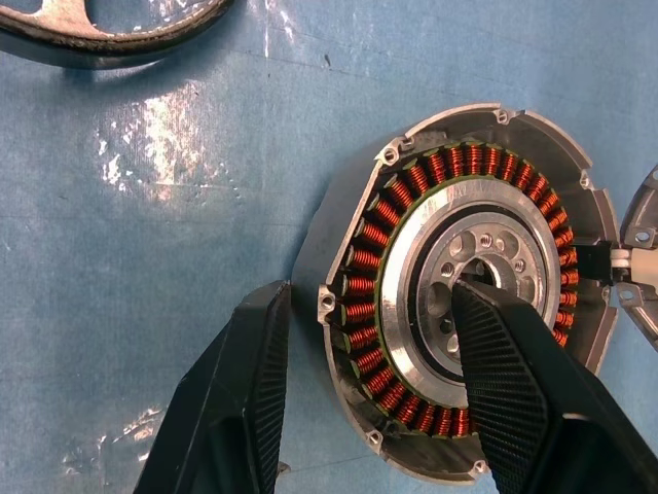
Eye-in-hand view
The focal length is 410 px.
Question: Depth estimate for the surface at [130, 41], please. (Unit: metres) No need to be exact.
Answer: 0.09 m

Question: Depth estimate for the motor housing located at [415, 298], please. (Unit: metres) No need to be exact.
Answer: 0.10 m

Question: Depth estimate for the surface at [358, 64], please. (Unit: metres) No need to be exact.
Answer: 0.14 m

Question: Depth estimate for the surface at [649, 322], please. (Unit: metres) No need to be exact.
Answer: 0.12 m

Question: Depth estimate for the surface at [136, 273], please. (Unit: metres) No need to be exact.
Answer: 0.11 m

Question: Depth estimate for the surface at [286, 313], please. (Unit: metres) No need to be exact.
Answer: 0.09 m

